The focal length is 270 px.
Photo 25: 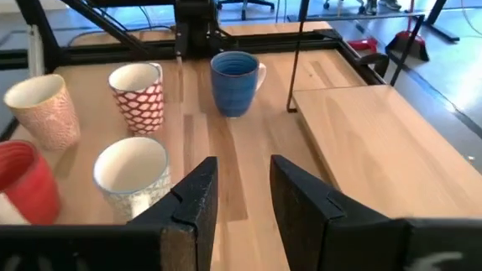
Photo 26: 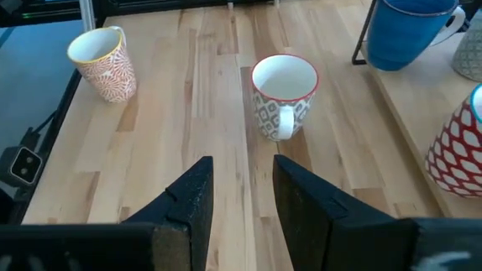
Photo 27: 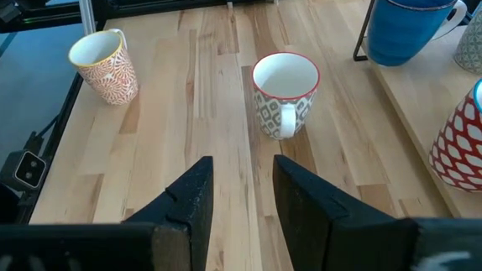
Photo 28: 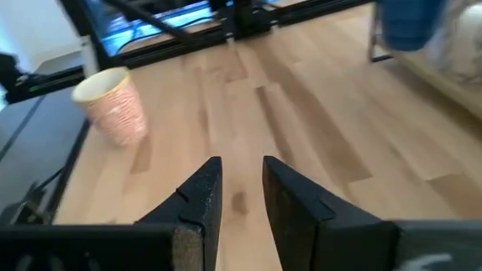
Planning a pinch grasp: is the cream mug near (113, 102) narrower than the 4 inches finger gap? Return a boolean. true
